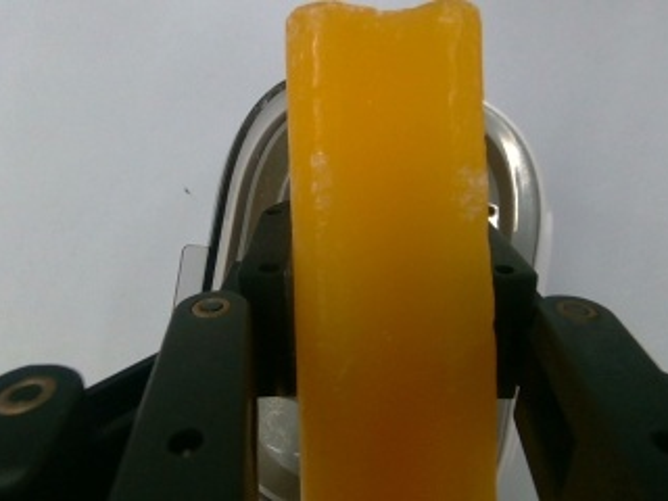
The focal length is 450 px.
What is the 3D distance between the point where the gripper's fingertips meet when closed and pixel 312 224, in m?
0.033

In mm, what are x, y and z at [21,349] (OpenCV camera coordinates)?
(-123, 39, 179)

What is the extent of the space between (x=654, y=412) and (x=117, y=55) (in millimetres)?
207

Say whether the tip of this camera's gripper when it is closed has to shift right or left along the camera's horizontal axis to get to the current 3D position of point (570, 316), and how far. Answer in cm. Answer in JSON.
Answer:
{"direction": "right", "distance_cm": 3.3}

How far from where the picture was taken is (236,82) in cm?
18.0

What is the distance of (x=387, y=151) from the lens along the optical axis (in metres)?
0.075

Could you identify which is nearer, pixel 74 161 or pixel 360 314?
pixel 360 314

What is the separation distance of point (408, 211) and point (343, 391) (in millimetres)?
32

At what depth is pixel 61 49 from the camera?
0.610ft

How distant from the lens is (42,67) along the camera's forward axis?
18.6 centimetres

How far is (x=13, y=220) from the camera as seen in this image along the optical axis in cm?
18.2

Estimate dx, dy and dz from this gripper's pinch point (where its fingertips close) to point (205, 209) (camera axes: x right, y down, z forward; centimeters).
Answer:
(-5.6, -1.1, 7.0)

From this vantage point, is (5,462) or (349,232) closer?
(5,462)

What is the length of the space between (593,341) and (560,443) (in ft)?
0.054

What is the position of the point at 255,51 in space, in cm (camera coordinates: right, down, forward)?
(-3.1, -8.0, 18.1)

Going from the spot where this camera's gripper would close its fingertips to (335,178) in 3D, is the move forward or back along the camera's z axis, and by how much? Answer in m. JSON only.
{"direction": "back", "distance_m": 0.032}

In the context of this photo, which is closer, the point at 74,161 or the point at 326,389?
the point at 326,389

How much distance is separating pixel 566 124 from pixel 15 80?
0.221m

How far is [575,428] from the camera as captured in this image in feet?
0.196

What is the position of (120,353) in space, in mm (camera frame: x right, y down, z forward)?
(-83, 40, 177)

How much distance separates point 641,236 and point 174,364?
172 mm

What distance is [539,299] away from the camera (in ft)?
0.262

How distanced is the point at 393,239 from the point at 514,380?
3.7 centimetres

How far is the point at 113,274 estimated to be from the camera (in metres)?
0.179

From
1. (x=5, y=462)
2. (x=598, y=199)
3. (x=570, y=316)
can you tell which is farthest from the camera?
(x=598, y=199)

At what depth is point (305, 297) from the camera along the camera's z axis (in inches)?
3.02

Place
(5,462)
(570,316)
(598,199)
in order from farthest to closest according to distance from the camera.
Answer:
(598,199)
(570,316)
(5,462)
